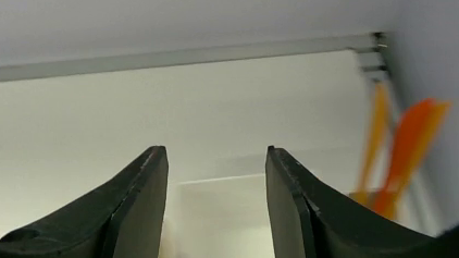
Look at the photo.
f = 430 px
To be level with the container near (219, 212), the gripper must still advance 9.9 cm.
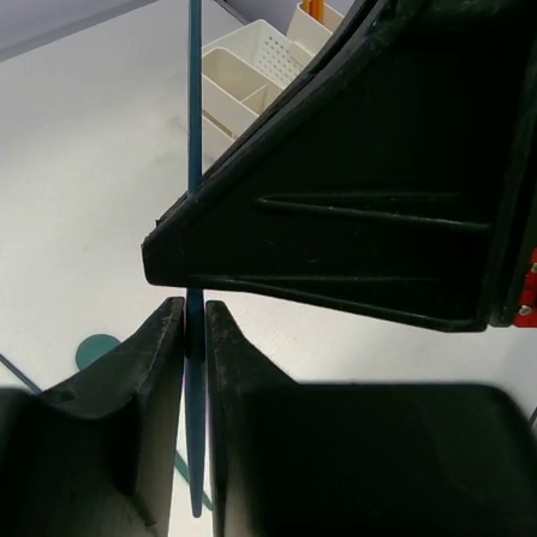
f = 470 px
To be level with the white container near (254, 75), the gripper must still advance 32.5 cm.
